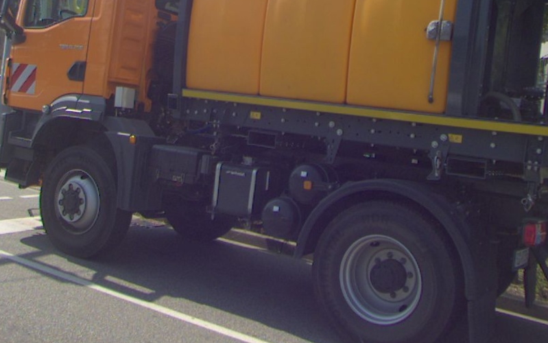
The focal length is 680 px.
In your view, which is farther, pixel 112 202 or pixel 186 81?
pixel 112 202

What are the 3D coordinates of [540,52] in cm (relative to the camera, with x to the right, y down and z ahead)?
(244, -106, 632)

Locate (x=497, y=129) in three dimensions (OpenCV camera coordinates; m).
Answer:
(1.42, -0.26, 4.42)

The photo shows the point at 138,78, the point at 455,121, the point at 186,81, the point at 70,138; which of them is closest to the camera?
the point at 455,121

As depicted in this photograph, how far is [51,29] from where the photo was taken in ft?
21.3

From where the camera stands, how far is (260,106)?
539cm

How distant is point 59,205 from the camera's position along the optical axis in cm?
648

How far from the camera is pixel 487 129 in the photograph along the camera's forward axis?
175 inches

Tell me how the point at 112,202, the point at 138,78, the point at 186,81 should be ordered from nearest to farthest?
the point at 186,81 → the point at 112,202 → the point at 138,78

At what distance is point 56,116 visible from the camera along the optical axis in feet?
20.6

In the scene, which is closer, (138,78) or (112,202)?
(112,202)

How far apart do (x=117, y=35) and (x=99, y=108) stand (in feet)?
2.26

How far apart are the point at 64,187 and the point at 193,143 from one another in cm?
135

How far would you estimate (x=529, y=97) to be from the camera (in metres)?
6.42

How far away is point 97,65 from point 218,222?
2.46 meters

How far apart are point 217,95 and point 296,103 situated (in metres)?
0.73

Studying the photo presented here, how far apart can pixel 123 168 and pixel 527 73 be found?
380 centimetres

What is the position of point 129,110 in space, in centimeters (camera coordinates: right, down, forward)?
(-138, -55, 629)

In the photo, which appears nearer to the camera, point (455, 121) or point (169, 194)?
point (455, 121)

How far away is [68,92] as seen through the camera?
20.9 feet

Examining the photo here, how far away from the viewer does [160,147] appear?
5970 mm

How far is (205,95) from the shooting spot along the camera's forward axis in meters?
5.52

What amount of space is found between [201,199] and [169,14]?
1.89 metres
